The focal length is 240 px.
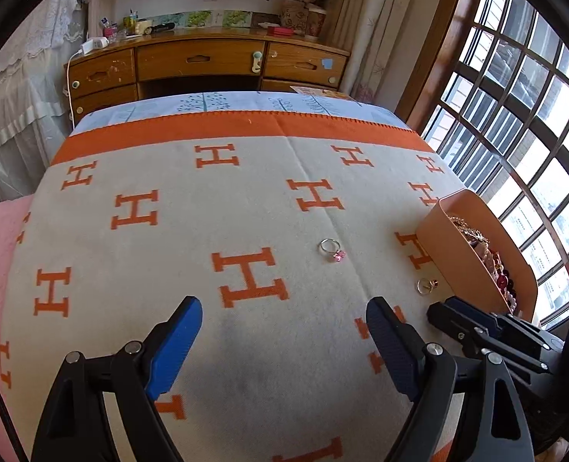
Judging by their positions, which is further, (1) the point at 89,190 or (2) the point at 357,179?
(2) the point at 357,179

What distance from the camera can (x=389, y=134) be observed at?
37.5 cm

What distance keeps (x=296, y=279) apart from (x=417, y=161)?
310 millimetres

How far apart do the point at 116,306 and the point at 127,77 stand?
3.060 feet

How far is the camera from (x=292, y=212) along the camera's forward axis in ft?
0.693

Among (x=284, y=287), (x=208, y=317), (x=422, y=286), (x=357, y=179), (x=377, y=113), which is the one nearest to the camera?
(x=208, y=317)

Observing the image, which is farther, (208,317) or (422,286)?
(422,286)

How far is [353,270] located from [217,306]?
11.0 cm

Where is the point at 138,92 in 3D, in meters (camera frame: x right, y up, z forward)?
(-0.572, 0.553, 0.682)

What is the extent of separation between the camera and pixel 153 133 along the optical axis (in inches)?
10.07

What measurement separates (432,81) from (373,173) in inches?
27.91

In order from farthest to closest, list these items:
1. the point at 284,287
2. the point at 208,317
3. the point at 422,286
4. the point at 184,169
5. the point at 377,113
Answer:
the point at 377,113 > the point at 184,169 > the point at 422,286 > the point at 284,287 > the point at 208,317

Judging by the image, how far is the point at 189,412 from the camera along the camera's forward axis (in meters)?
0.101

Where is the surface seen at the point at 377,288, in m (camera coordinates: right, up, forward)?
(0.076, -0.046, 0.179)

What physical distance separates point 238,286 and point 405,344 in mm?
117

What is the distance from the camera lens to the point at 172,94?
2.534 feet

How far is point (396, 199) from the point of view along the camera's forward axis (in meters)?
0.256

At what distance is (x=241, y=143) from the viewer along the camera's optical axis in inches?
10.41

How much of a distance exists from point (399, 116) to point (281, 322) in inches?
36.56

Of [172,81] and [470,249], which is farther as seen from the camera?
[172,81]

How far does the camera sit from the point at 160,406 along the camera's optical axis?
99 mm

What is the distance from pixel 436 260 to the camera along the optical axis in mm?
206

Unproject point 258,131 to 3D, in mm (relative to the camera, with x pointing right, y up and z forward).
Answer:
(-34, 130, 288)
